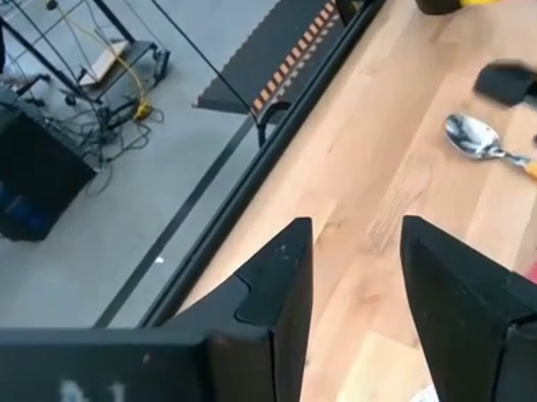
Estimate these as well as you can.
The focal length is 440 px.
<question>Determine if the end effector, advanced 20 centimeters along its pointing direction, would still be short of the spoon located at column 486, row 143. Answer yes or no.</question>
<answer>Yes.</answer>
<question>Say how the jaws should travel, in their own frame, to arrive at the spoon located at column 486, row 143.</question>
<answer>Move 6.1 inches to the right, 2.8 inches down and 12.4 inches forward.</answer>
